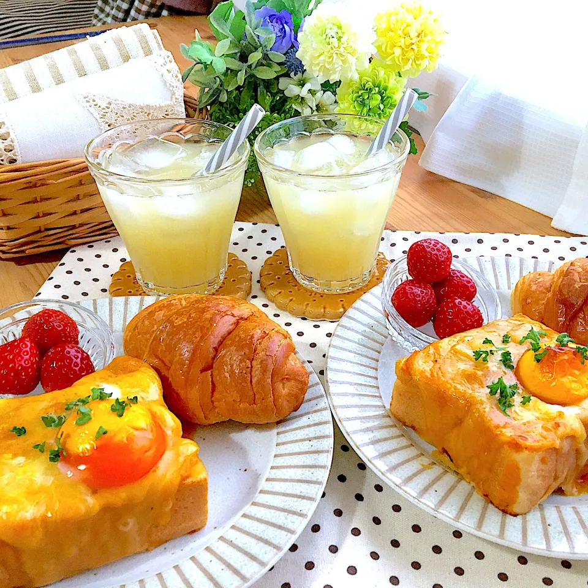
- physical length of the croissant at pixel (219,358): 9.7 centimetres
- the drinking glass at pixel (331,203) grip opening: 7.4 centimetres
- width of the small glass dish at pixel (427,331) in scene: 6.6 centimetres
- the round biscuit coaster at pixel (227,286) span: 9.0 centimetres
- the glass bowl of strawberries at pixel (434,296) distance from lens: 53.6 centimetres
